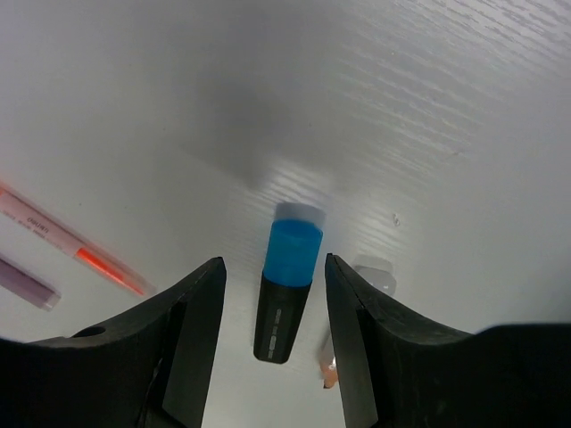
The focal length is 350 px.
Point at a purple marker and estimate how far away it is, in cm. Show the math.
Location: (14, 280)
Edges: (20, 296), (30, 277)
Apparent span = sqrt((30 - 20)^2 + (296 - 277)^2) = 21 px
Physical span ≈ 1.3 cm
Distance from the camera = focal length * physical span / apparent span = 350 * 1.3 / 21 = 21.7 cm
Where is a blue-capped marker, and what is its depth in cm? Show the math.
Location: (294, 244)
Edges: (260, 286), (307, 295)
Apparent span = sqrt((307 - 260)^2 + (295 - 286)^2) = 48 px
Physical span ≈ 2.5 cm
Distance from the camera = focal length * physical span / apparent span = 350 * 2.5 / 48 = 18.2 cm
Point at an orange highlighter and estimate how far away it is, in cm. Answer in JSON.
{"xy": [12, 207], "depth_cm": 19.1}
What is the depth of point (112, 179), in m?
0.181
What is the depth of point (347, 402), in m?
0.096
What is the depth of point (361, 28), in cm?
13.5
